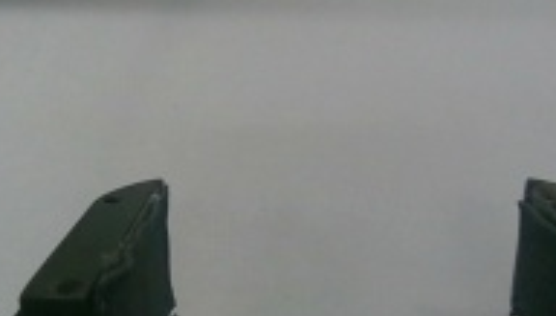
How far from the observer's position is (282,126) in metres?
0.16

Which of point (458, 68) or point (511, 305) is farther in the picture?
point (458, 68)

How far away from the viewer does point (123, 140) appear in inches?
6.41

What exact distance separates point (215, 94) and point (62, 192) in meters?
0.05

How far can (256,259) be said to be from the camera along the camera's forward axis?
0.450ft

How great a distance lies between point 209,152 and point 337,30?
54mm

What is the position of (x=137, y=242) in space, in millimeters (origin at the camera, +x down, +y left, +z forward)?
(11, 18, 80)

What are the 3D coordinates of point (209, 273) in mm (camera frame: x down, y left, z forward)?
(25, 15, 136)

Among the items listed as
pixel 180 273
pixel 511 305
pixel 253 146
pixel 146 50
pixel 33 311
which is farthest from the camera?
pixel 146 50

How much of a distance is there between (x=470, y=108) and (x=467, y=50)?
21 millimetres

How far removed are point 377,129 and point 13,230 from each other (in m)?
0.09

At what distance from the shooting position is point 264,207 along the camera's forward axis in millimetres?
146

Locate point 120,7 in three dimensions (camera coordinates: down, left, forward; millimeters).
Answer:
(-46, 49, 197)

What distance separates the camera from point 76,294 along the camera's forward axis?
0.218 ft

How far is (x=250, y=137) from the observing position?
0.522 ft

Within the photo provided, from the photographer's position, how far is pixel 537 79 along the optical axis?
16.2cm

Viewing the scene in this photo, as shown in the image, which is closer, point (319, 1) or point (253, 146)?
point (253, 146)

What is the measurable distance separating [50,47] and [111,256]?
0.13 m

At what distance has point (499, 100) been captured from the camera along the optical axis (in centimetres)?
15.9

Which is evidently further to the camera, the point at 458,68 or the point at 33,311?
the point at 458,68

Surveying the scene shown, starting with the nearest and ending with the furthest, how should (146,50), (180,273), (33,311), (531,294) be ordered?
(33,311)
(531,294)
(180,273)
(146,50)

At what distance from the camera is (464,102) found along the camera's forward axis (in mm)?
160

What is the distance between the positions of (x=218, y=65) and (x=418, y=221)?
0.238 feet
